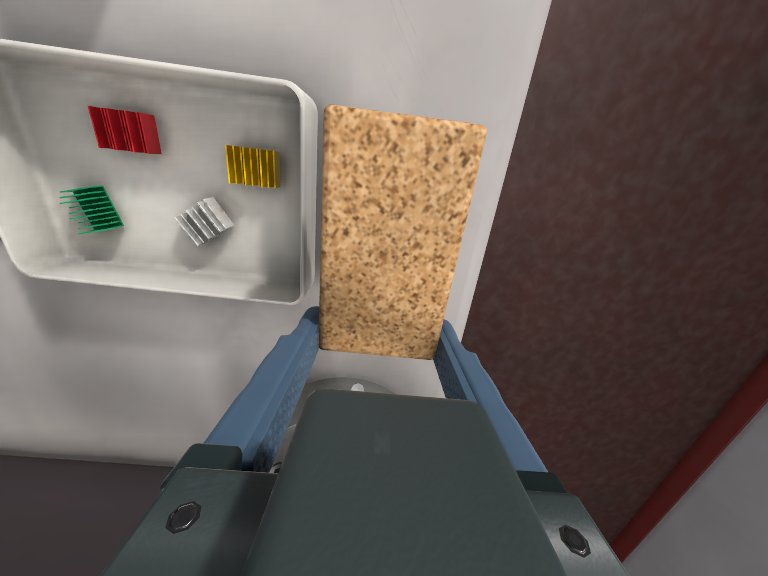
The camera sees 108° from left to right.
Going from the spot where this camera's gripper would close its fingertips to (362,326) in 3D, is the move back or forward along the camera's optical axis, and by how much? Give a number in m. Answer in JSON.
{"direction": "back", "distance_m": 0.029}

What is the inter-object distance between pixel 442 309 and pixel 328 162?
0.081m

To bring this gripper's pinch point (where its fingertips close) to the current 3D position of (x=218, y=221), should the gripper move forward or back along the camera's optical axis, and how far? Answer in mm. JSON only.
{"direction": "forward", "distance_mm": 25}

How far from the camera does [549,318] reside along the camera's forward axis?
1.100 metres

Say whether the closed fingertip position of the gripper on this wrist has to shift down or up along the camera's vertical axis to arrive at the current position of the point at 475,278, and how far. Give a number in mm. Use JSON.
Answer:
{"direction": "up", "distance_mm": 30}

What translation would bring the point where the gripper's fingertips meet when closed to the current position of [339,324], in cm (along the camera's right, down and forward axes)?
(-1.9, -0.4, -3.0)

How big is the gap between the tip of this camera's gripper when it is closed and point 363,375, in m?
0.114

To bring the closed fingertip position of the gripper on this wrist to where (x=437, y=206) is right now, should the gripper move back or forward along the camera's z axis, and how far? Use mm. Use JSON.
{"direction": "back", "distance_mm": 53}

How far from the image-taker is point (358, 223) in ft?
0.384

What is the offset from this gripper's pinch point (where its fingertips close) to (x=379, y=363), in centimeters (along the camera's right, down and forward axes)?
(-0.1, 4.7, 9.0)

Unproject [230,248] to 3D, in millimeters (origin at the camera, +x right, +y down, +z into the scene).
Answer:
(-116, -30, 210)

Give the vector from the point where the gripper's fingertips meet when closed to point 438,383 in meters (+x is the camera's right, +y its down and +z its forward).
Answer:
(0.056, 0.069, 0.100)

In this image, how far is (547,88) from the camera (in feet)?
2.599

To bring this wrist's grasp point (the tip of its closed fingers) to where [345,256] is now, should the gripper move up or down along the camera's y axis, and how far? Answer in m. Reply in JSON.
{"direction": "up", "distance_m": 0.036}

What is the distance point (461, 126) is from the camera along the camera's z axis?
0.103 meters

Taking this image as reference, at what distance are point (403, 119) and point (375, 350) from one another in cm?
10.4

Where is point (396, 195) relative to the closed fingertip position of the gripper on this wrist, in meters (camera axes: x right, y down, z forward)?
(0.008, -0.060, -0.055)

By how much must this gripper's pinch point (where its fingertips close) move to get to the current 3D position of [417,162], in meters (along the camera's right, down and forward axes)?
(0.016, -0.071, -0.059)

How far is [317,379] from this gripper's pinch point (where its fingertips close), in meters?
0.132

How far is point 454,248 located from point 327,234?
5.5 cm
